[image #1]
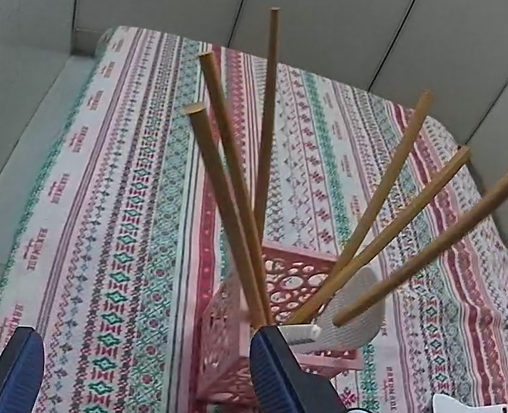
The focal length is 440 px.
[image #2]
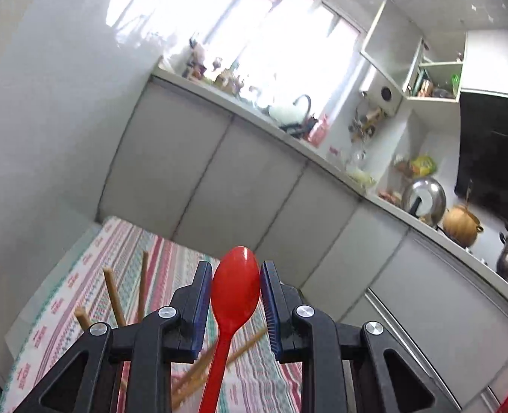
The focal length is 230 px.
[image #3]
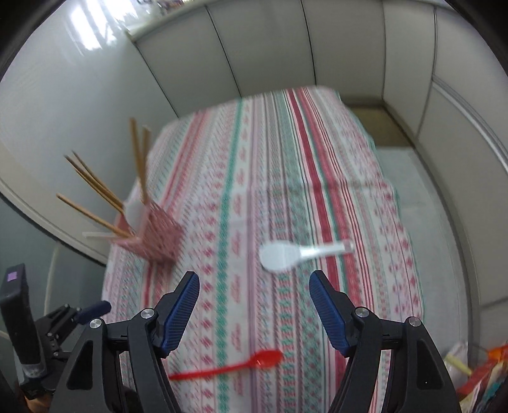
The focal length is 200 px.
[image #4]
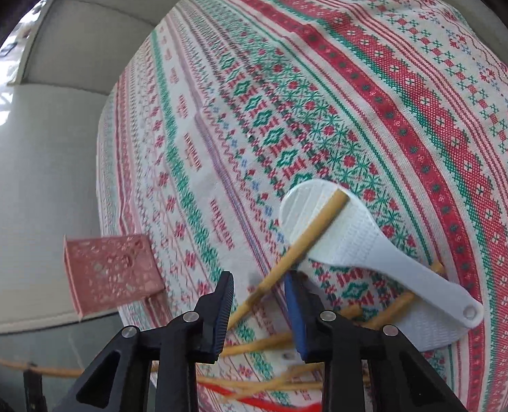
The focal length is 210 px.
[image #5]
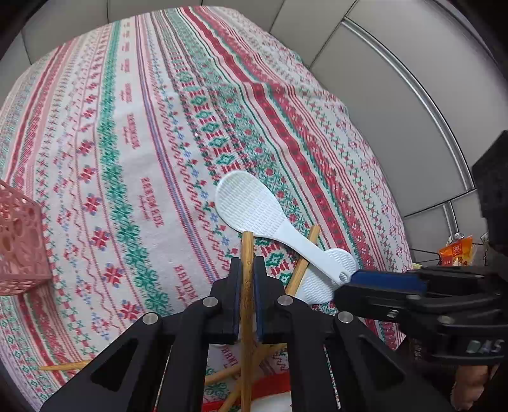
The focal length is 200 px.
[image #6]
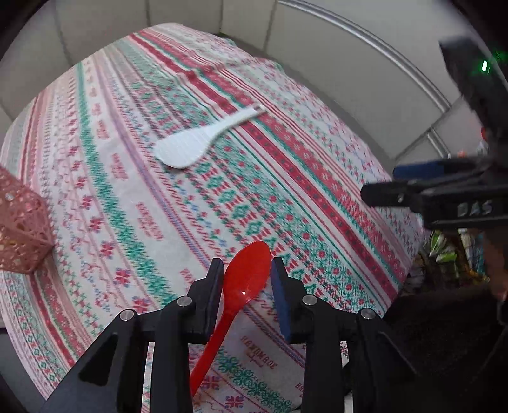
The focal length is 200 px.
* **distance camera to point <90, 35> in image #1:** 101.4 centimeters
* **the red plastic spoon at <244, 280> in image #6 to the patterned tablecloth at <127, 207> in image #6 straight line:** 12.2 centimeters
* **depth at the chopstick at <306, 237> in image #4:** 11.5 centimeters
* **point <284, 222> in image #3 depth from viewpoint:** 30.4 centimeters
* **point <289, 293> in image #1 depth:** 29.9 centimeters
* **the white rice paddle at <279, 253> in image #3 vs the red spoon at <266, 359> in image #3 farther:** the white rice paddle
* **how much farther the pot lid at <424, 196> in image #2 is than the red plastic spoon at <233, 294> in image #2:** 102.4 centimeters
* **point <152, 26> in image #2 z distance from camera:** 50.2 centimeters
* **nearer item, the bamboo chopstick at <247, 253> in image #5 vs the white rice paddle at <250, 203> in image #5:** the bamboo chopstick
